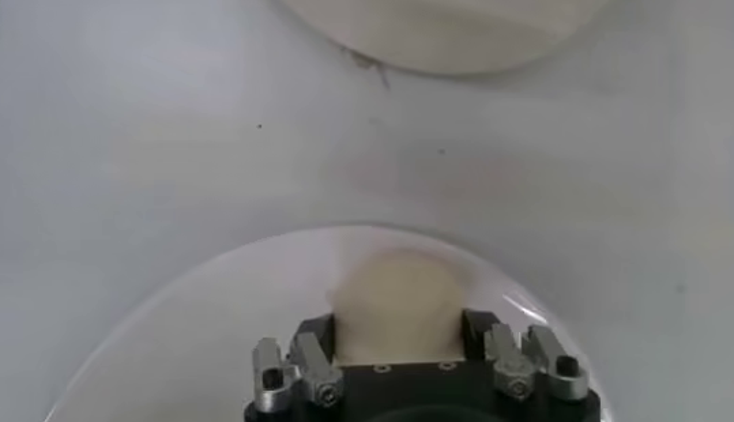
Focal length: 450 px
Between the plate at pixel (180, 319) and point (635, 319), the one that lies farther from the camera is point (635, 319).
